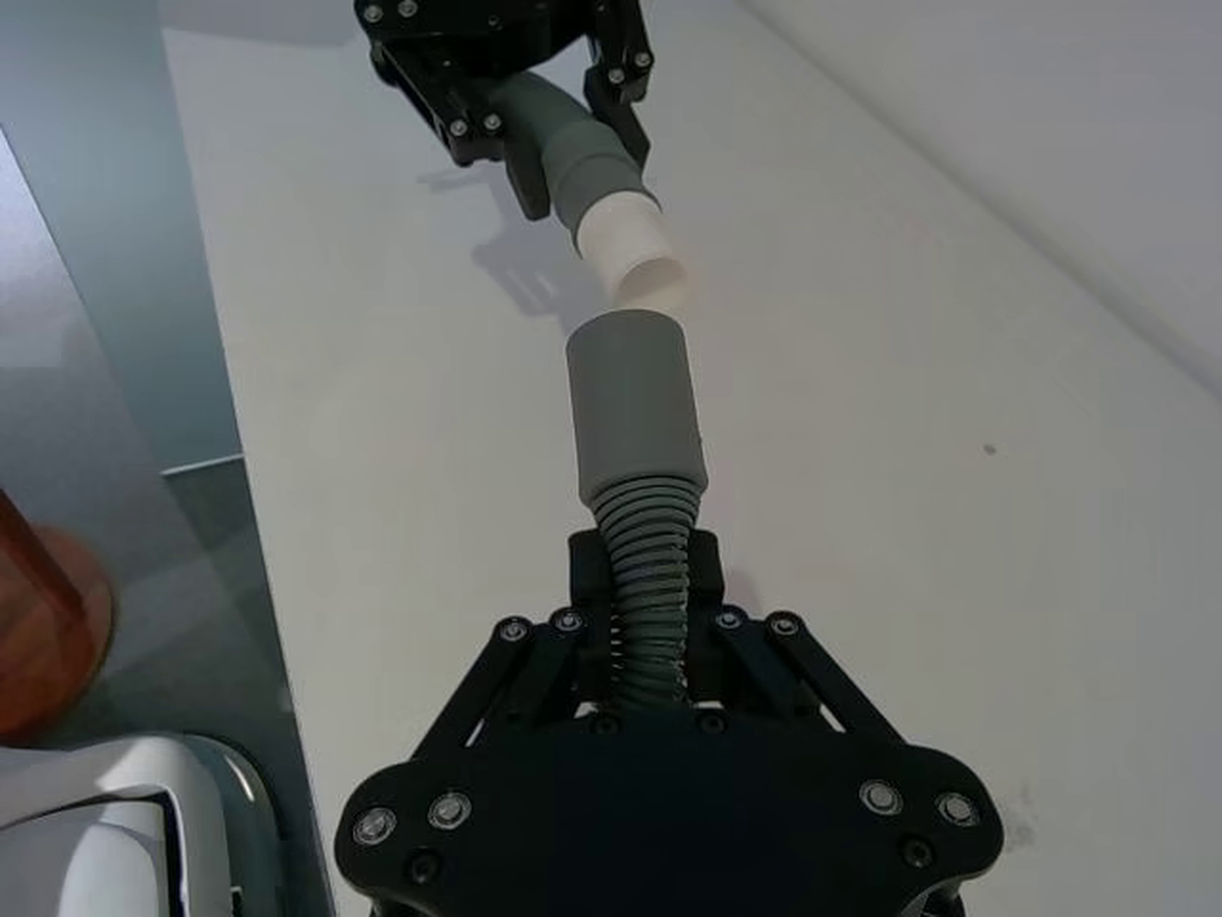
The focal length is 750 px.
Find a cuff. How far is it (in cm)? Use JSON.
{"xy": [638, 400], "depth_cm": 16.7}
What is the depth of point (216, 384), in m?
0.891
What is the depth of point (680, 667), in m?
0.151
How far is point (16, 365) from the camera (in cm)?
100.5
